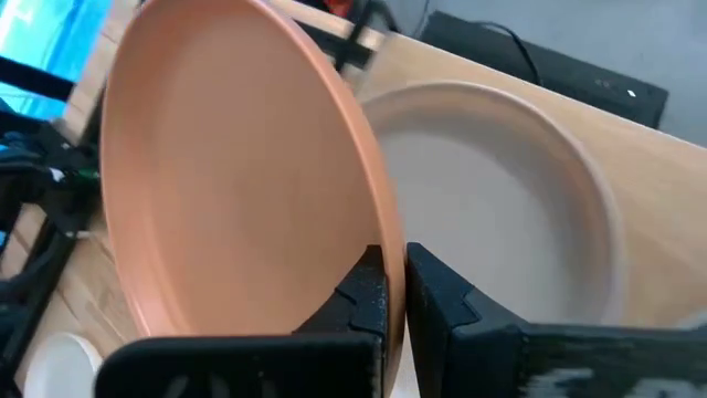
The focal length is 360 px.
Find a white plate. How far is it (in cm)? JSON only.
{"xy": [506, 203], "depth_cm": 19.5}
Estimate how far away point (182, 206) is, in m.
0.186
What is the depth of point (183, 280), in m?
0.187
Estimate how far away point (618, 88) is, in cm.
59.8
